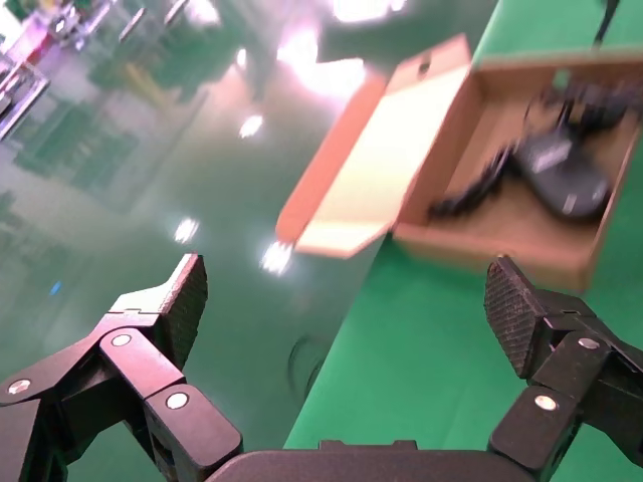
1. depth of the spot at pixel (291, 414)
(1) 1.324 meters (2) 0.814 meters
1
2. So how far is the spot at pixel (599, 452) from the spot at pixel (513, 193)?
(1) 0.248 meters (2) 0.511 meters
1
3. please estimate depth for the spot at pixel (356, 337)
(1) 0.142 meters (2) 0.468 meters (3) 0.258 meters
2
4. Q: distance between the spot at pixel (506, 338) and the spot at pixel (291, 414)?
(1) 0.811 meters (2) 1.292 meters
2
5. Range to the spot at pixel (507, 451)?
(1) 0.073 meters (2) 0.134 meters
1
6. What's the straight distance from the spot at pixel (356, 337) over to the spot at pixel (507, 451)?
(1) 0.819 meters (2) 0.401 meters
2
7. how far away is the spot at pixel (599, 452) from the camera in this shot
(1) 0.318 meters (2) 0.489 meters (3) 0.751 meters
1
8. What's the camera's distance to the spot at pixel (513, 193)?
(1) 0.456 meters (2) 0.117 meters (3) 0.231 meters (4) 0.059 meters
1
